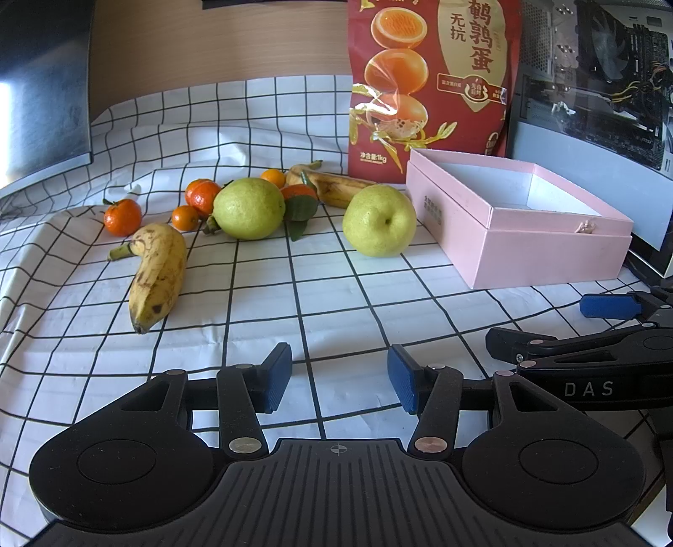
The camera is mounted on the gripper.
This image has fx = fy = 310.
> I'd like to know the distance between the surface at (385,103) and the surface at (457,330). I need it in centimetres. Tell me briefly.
Straight-line distance, the surface at (385,103) to the surface at (457,330): 33.1 cm.
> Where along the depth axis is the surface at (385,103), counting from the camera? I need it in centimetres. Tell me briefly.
From the viewpoint of this photo, the surface at (385,103) is 37.7 cm away.
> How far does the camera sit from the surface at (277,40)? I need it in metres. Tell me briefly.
Along the camera's viewing axis, the surface at (277,40) is 0.375 m out.
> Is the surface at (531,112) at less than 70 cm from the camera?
yes
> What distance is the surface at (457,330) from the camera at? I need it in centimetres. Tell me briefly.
The surface at (457,330) has a depth from the camera of 18.6 cm.
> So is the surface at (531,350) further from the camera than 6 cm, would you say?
yes
